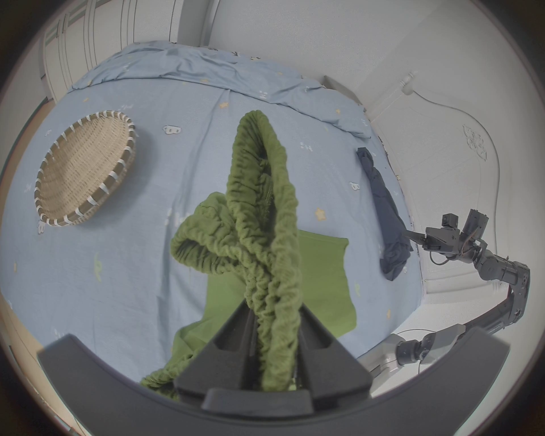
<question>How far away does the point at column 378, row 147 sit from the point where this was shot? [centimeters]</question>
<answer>76.7 cm, roughly.</answer>
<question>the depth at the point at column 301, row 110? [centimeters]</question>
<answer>About 52.9 cm.</answer>
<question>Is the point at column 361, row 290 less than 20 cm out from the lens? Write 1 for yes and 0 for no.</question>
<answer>0</answer>
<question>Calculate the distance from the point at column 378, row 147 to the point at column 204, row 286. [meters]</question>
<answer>It comes to 1.126 m.</answer>
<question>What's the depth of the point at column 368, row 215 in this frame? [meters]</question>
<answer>The point at column 368, row 215 sits about 0.477 m away.</answer>
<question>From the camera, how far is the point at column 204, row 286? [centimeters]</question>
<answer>The camera is 23.2 cm from the point at column 204, row 286.</answer>
